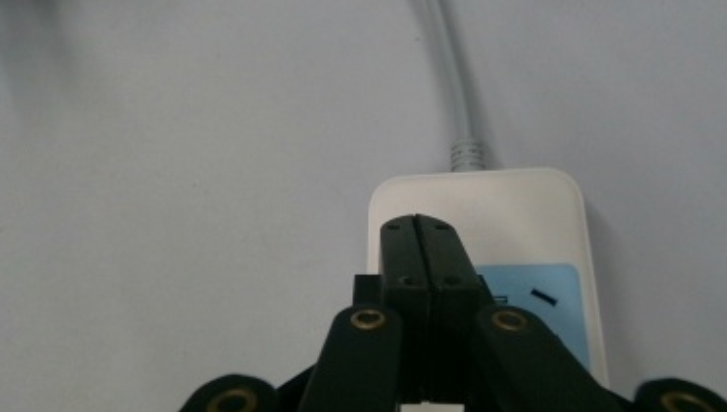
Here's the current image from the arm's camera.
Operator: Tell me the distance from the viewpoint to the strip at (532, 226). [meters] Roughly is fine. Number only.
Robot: 0.13
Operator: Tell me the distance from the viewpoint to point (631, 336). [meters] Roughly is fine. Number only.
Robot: 0.14
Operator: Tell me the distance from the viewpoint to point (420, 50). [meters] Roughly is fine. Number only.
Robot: 0.20
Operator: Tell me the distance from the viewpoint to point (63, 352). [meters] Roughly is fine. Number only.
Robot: 0.19
